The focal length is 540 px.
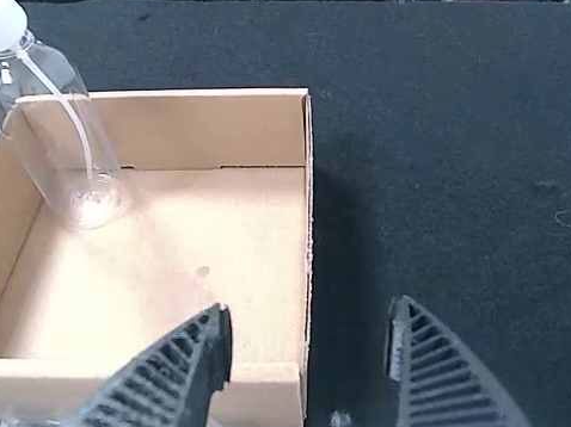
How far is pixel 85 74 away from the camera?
347mm

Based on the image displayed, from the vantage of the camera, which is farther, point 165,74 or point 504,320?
point 165,74

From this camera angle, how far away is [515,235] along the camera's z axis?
0.25m

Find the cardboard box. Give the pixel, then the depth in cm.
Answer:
(196, 128), 26.4 cm

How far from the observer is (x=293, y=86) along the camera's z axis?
1.072ft

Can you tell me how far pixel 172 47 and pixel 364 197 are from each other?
176mm

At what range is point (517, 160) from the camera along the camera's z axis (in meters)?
0.28

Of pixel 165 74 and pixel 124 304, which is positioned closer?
pixel 124 304

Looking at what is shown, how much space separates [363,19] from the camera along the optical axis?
0.36 meters

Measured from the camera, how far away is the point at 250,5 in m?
0.38

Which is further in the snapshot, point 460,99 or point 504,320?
point 460,99

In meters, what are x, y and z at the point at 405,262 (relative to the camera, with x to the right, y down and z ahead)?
(0.055, 0.023, 0.247)

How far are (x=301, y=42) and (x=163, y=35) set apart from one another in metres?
0.09

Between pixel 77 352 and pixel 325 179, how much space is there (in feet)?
0.47

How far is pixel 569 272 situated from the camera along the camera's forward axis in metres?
0.24

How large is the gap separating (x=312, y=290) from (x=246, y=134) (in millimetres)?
83

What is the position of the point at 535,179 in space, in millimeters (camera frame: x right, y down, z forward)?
(123, -17, 271)

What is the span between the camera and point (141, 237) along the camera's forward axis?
26.3cm
